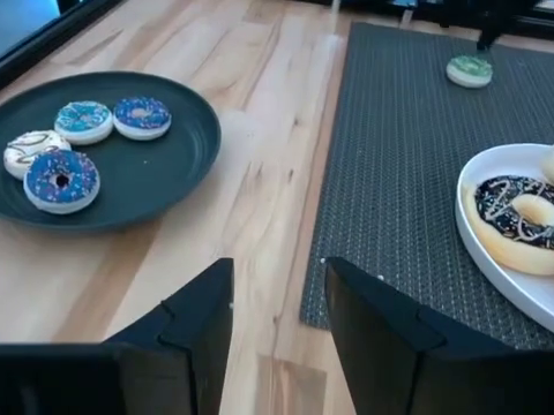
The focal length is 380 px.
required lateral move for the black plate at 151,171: left
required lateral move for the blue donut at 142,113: left
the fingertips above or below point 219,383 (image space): above
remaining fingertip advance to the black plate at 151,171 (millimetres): 198
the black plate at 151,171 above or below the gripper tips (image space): above
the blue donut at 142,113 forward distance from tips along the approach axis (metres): 0.238
